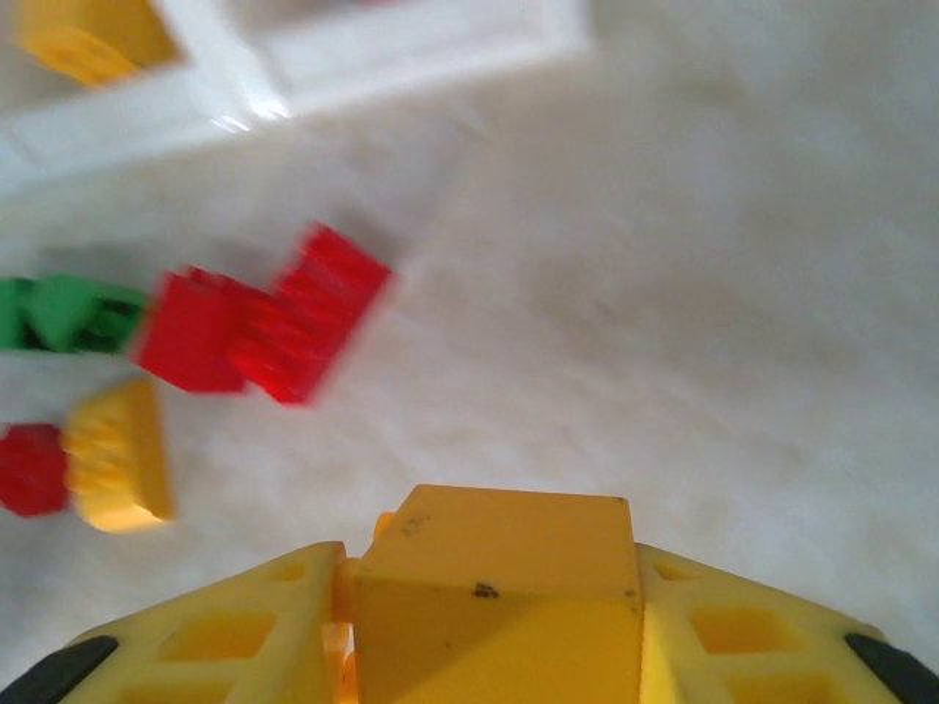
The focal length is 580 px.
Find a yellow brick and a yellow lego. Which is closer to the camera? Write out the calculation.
Yellow brick: pixel (493, 597), depth ≈ 7.1 cm
Yellow lego: pixel (115, 477), depth ≈ 23.1 cm
Compare the depths: 7.1 < 23.1
Closer: yellow brick
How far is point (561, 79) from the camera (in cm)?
20.7
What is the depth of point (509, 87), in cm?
21.3
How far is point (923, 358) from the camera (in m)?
0.17
